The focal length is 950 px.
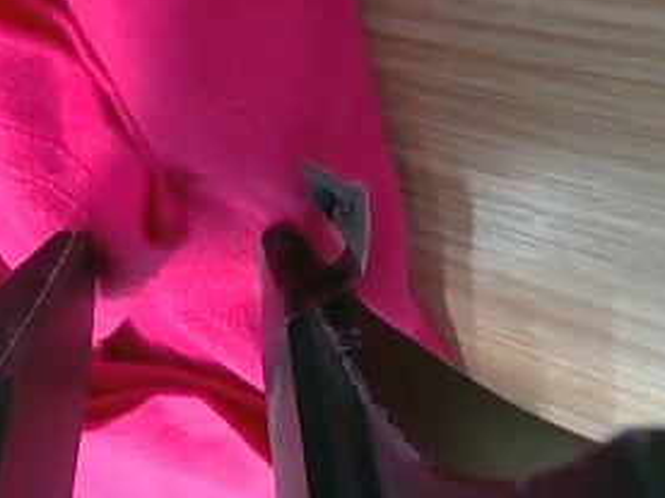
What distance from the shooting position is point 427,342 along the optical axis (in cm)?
16.1

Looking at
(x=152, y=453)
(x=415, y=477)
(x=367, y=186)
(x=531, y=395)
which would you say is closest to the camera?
(x=415, y=477)

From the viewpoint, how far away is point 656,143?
0.366ft

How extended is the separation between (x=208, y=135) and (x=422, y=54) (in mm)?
30

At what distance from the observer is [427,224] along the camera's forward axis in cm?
14.4

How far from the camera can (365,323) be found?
0.345ft

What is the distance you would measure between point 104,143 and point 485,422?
7.9 cm

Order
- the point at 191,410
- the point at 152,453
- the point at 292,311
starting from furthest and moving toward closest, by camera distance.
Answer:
the point at 152,453 > the point at 191,410 > the point at 292,311

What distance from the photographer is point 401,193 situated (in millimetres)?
141

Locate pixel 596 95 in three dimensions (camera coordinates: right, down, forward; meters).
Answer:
(0.030, -0.018, 0.111)

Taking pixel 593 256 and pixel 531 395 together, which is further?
pixel 531 395

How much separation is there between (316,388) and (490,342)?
6.7 centimetres

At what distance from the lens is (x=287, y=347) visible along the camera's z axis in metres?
0.11

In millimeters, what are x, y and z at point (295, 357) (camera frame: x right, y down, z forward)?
(-4, 12, 105)

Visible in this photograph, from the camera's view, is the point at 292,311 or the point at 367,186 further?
the point at 367,186

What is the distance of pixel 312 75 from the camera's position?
119 mm

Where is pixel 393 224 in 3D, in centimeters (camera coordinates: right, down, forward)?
(0.9, -0.4, 14.2)

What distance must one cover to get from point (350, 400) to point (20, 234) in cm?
10.5

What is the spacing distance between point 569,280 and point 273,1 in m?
0.06

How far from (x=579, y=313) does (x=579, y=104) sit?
37mm

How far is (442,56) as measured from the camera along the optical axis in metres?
0.12

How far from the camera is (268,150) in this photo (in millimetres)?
125
